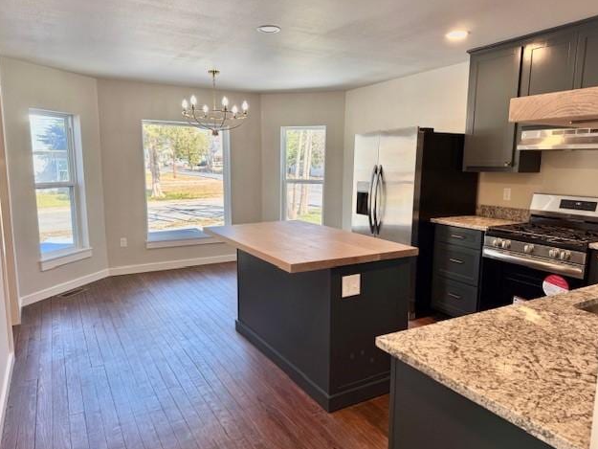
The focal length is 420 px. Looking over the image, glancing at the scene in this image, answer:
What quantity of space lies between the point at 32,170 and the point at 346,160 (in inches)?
149

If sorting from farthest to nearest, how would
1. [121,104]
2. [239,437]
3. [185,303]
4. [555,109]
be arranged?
[121,104] > [185,303] > [239,437] > [555,109]

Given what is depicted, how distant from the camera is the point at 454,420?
1.07m

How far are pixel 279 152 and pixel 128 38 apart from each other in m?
3.02

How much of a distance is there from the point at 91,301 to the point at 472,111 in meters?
4.26

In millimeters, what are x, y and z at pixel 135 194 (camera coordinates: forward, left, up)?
(5423, 2137, 388)

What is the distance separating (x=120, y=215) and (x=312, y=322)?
370cm

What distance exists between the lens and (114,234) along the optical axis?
5337 millimetres

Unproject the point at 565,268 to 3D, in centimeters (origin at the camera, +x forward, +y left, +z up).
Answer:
(287, -183, -30)

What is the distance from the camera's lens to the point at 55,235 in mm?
4741

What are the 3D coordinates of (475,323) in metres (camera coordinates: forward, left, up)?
(1.33, -0.56, -0.31)

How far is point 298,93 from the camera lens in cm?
585

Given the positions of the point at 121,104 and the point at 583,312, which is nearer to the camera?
the point at 583,312

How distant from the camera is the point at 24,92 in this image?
13.6 feet

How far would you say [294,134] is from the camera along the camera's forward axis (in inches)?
239

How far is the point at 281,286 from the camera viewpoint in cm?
295

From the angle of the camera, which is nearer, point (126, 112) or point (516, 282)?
point (516, 282)

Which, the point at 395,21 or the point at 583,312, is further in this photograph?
the point at 395,21

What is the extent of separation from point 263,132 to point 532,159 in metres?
3.68

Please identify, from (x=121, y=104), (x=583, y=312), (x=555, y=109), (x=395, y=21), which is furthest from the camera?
(x=121, y=104)

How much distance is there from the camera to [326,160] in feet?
19.4

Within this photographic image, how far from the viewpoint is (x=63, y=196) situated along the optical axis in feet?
15.7

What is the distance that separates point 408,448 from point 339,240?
171cm
